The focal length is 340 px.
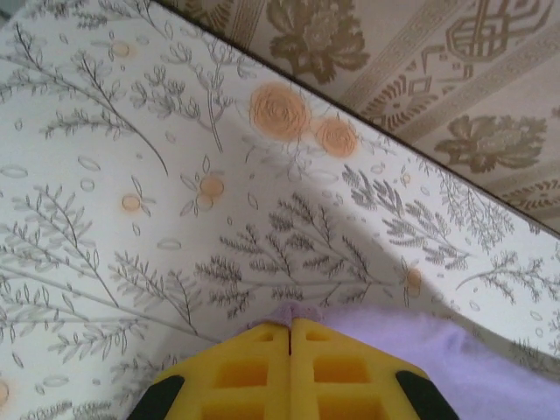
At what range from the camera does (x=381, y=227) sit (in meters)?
0.219

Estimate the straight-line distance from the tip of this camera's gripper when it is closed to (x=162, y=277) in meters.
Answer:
0.101

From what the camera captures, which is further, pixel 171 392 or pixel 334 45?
pixel 334 45

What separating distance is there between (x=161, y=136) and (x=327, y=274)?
0.403ft

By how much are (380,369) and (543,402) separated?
0.235 m

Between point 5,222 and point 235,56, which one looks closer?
point 5,222

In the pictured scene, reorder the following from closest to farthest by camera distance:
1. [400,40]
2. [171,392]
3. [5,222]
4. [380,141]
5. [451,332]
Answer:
[171,392] < [5,222] < [400,40] < [451,332] < [380,141]

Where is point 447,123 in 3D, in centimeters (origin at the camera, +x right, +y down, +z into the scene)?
(11.2, -5.9, 23.1)

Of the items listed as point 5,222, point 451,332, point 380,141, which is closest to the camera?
point 5,222

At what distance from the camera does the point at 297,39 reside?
0.699 feet

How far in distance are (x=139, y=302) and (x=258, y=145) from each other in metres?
0.108

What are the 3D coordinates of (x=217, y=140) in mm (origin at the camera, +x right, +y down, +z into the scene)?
(-38, -41, 198)

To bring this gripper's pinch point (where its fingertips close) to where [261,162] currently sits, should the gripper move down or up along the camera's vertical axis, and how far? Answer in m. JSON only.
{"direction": "up", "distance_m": 0.063}

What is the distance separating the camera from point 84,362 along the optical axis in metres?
0.155

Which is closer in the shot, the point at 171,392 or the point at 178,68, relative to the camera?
the point at 171,392

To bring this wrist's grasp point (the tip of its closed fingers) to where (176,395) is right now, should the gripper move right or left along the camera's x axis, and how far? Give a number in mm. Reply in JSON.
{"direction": "left", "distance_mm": 20}

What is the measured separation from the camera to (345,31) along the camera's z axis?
0.643 ft

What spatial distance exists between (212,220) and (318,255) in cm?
6.5

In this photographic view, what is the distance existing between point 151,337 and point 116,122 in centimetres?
11.3

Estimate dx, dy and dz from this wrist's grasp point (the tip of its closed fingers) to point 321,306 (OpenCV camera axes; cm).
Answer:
(2.0, 2.1, 10.2)

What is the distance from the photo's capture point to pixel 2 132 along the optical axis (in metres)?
0.165

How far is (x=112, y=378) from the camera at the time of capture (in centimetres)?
15.7

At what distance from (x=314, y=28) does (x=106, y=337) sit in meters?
0.201

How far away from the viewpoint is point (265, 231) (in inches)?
7.67

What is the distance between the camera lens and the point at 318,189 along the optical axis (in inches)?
8.32

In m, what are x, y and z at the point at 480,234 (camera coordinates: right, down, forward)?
(0.142, 0.018, 0.244)

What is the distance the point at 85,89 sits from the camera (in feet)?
0.594
